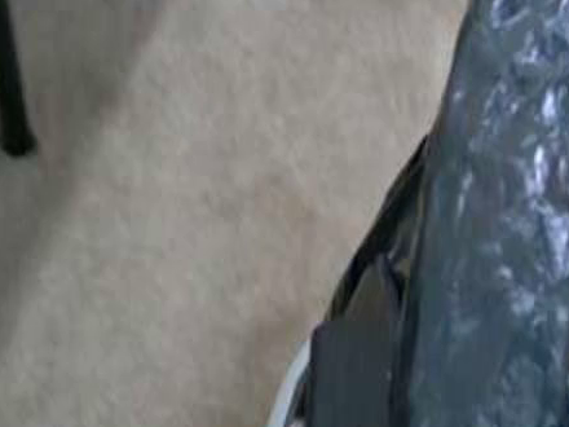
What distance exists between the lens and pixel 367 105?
739 mm

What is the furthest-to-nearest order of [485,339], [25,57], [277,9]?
[277,9]
[25,57]
[485,339]

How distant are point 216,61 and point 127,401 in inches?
12.42

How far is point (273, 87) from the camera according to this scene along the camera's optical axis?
0.72 metres

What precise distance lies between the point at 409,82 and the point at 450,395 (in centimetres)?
71.8

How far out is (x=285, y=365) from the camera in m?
0.56

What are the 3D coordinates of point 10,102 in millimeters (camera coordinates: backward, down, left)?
(-579, -69, 233)

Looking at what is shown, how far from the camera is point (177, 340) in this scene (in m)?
0.56

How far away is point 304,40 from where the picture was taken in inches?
30.17

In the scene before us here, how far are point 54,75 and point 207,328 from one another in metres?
0.26

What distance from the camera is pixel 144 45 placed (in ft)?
2.32

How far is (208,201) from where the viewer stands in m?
0.63

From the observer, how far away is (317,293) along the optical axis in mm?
607

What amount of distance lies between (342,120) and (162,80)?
0.640ft

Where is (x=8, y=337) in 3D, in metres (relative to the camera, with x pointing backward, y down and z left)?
(-0.530, 0.076, 0.223)

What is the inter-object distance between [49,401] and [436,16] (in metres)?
0.59

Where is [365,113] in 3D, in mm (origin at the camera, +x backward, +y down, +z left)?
(-731, -85, -94)

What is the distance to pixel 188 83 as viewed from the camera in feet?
2.29

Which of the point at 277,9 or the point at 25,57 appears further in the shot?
the point at 277,9

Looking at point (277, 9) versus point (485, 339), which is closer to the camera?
point (485, 339)

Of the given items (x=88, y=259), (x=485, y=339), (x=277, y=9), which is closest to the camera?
(x=485, y=339)

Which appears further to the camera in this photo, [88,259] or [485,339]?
[88,259]

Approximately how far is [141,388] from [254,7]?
0.39m
